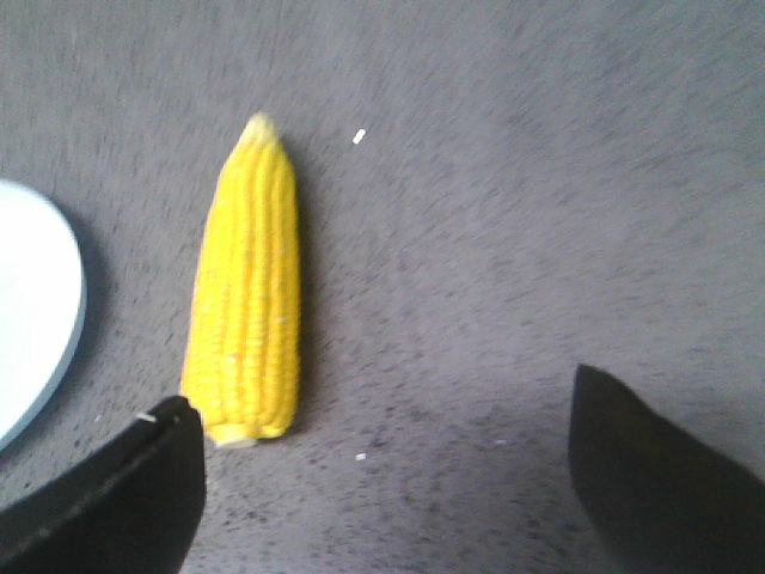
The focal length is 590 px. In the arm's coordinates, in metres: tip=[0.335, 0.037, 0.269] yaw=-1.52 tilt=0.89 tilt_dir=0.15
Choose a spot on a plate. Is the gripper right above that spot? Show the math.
Plate: at (41, 263)
Going straight down, the gripper lands at: (441, 530)
Offset right in the picture ≈ -0.213 m
Offset up in the picture ≈ 0.143 m
Picture right, in the arm's axes = (cos(yaw), sin(yaw)) = (cos(-1.52), sin(-1.52)) = (0.051, -0.999)
Picture up, in the arm's axes = (-sin(yaw), cos(yaw)) = (0.999, 0.051)
Move = offset right × picture right + offset up × picture up = -0.213 × (0.051, -0.999) + 0.143 × (0.999, 0.051) = (0.132, 0.220) m
Goal = tip + move = (0.335, 0.037) + (0.132, 0.220) = (0.467, 0.257) m
Length of the move = √(0.132² + 0.220²) = 0.257 m
Lined up (within 0.02 m)? 0.257 ≥ 0.02, so no
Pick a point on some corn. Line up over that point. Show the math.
Corn: at (240, 370)
Going straight down, the gripper lands at: (441, 530)
Offset right in the picture ≈ -0.077 m
Offset up in the picture ≈ 0.060 m
Picture right, in the arm's axes = (cos(yaw), sin(yaw)) = (cos(-1.52), sin(-1.52)) = (0.051, -0.999)
Picture up, in the arm's axes = (-sin(yaw), cos(yaw)) = (0.999, 0.051)
Move = offset right × picture right + offset up × picture up = -0.077 × (0.051, -0.999) + 0.060 × (0.999, 0.051) = (0.056, 0.080) m
Goal = tip + move = (0.335, 0.037) + (0.056, 0.080) = (0.391, 0.117) m
Length of the move = √(0.056² + 0.080²) = 0.098 m
Already lined up (within 0.02 m)? 0.098 ≥ 0.02, so no
